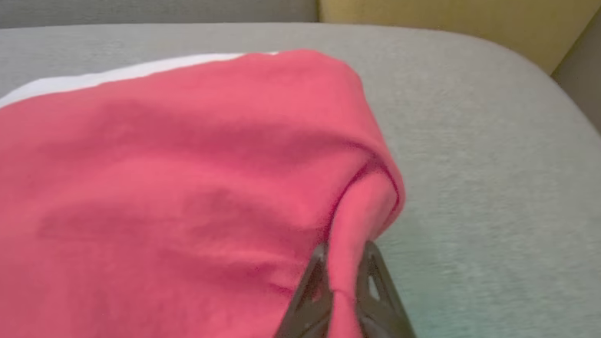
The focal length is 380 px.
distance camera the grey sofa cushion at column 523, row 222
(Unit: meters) 0.175
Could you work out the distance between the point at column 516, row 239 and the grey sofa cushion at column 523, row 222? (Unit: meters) 0.013
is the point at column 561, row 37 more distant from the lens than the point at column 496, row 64 Yep
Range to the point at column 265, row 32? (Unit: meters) 0.280
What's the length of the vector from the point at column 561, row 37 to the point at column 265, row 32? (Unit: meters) 0.347
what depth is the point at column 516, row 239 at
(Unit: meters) 0.167
